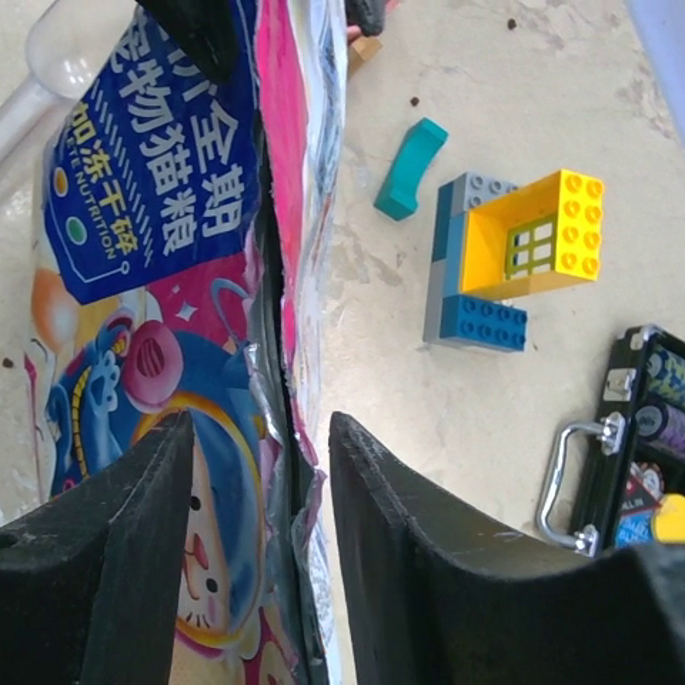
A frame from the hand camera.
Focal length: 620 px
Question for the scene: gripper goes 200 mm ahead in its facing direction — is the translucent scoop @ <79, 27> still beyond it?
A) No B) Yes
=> B
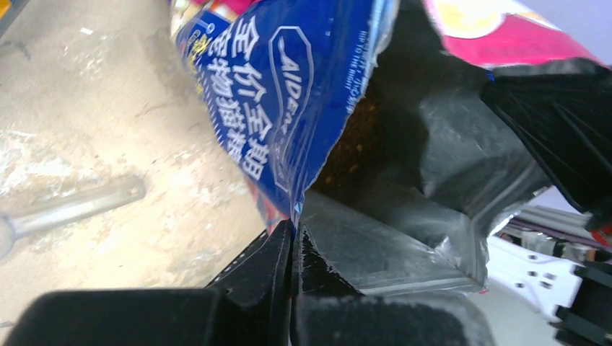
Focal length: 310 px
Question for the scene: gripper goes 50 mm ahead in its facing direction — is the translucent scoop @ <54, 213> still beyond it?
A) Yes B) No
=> A
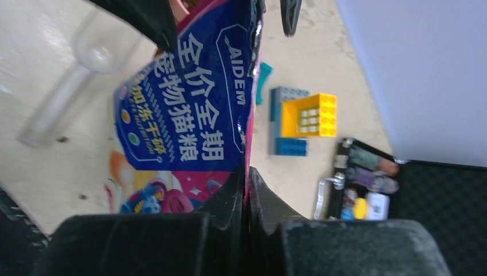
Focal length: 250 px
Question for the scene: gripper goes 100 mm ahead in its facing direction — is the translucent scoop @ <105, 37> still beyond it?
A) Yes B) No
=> A
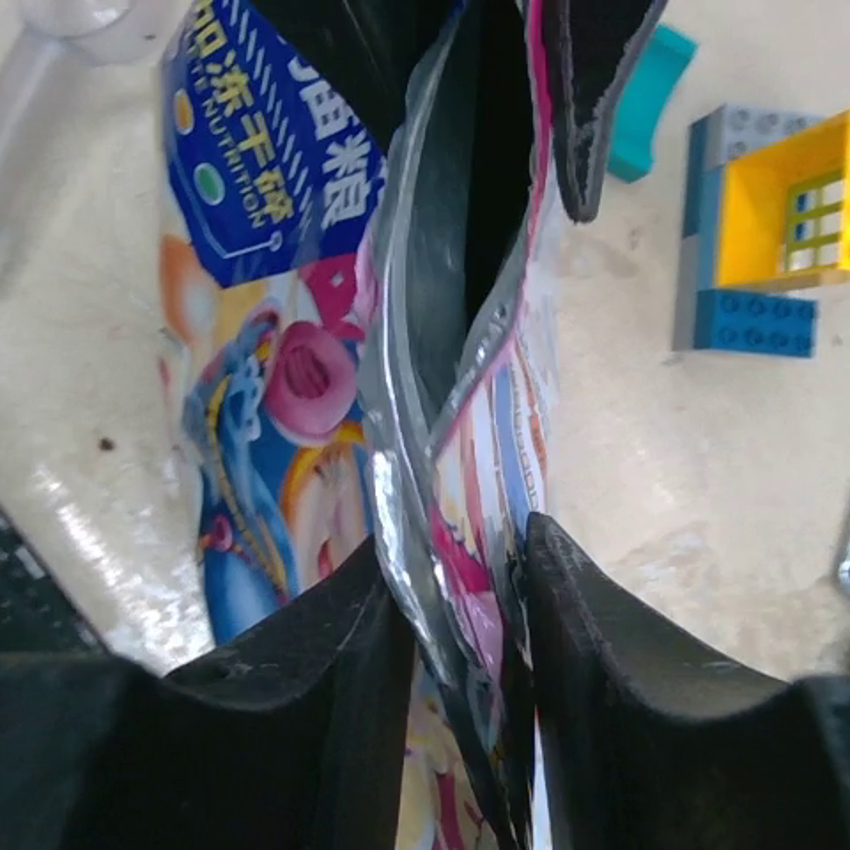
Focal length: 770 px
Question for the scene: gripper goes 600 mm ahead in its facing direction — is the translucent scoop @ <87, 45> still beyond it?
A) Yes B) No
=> B
